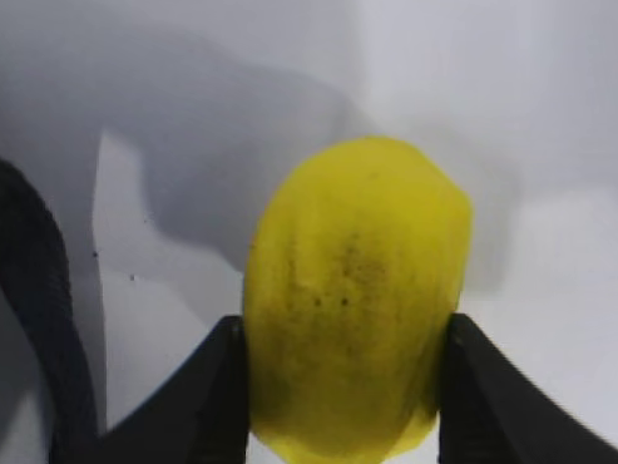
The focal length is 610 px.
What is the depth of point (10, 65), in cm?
17.2
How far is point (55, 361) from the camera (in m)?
0.158
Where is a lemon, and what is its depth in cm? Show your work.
Location: (360, 247)
Endpoints: (245, 289), (445, 329)
Size in pixels = √((445 − 245)² + (329 − 289)²) = 204 px
Real size ≈ 3.7 cm
Distance = focal length × real size ÷ size in pixels = 610 × 3.7 ÷ 204 = 11.1 cm
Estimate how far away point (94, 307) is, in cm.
16.9
